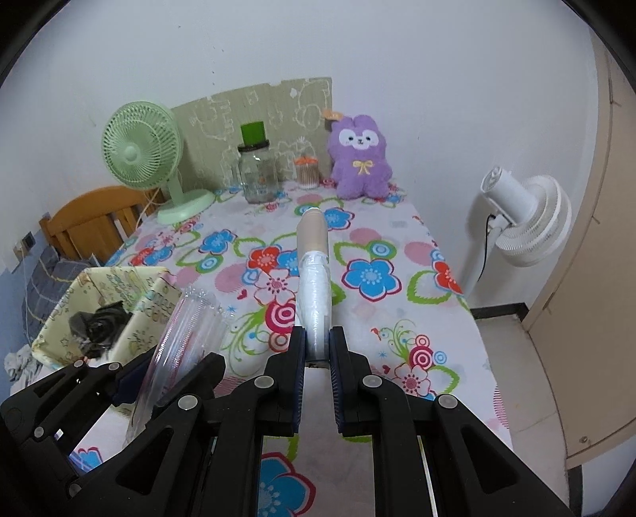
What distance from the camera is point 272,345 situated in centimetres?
26.0

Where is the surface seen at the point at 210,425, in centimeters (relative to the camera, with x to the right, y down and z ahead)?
(-3.4, 4.9, 6.2)

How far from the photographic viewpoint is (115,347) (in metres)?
0.144

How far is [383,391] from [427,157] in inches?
26.91

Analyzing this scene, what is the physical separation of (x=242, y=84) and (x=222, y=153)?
208mm

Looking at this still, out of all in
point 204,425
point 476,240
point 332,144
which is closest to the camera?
point 204,425

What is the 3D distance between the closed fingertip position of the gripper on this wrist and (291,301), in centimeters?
18.1

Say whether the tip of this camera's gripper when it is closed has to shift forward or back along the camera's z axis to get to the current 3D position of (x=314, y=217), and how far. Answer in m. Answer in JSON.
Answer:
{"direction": "forward", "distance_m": 0.025}

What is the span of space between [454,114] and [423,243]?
1.432ft

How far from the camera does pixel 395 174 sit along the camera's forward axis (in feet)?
2.036

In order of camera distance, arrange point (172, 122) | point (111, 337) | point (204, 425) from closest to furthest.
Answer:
point (204, 425) < point (111, 337) < point (172, 122)

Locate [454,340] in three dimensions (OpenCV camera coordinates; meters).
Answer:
(0.158, 0.078, 0.240)

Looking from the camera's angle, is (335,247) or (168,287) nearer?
(168,287)

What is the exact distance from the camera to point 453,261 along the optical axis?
80.7 centimetres

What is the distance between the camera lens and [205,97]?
479mm

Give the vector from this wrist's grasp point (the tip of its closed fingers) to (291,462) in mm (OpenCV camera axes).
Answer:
(-22, 127, 34)

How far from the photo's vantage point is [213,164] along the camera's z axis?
611 mm

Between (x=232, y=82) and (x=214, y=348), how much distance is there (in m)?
0.642

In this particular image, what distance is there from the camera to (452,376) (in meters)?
0.208

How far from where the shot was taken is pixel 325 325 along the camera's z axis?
0.123m

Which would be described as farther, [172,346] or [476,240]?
[476,240]

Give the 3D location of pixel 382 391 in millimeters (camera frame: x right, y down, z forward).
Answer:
(23, 40, 74)

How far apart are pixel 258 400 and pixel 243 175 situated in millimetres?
521

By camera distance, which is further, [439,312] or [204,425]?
[439,312]

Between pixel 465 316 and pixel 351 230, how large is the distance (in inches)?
9.41

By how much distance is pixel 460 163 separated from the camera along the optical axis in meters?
0.575

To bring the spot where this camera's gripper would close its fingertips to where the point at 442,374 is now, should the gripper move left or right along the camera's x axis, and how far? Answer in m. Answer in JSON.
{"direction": "right", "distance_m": 0.129}
